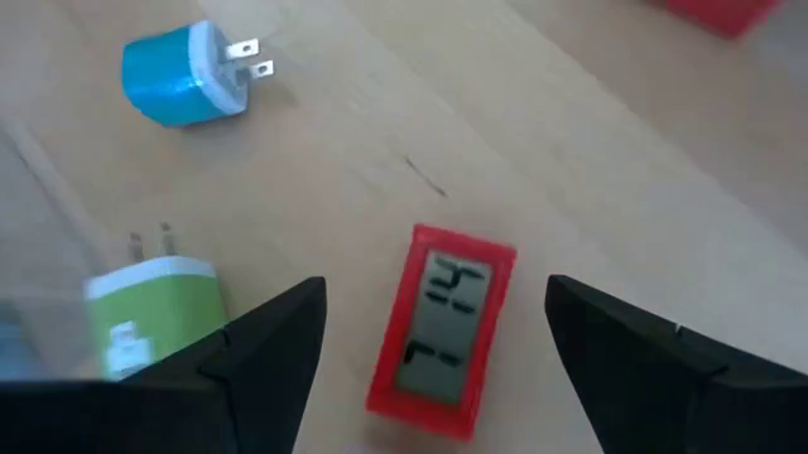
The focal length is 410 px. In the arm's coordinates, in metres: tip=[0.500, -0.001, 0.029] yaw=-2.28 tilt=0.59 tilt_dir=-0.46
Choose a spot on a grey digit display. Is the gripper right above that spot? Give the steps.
Grey digit display: at (456, 279)
Going straight down, the gripper lands at: (447, 298)
Offset right in the image ~ 0.003 m
Offset up in the image ~ 0.006 m
Image right, in the arm's axes = (cos(yaw), sin(yaw)) = (cos(-2.28), sin(-2.28)) = (-0.651, -0.759)
Image up, in the arm's axes = (-sin(yaw), cos(yaw)) = (0.759, -0.651)
Move = offset right * image right + offset up * image up = 0.003 * (-0.651, -0.759) + 0.006 * (0.759, -0.651) = (0.003, -0.006) m
New position = tip + move = (0.500, -0.001) + (0.003, -0.006) = (0.503, -0.007) m
Distance to move = sqrt(0.003**2 + (-0.006)**2) = 0.007 m
Lined up (within 0.02 m)? 0.007 < 0.02, so yes
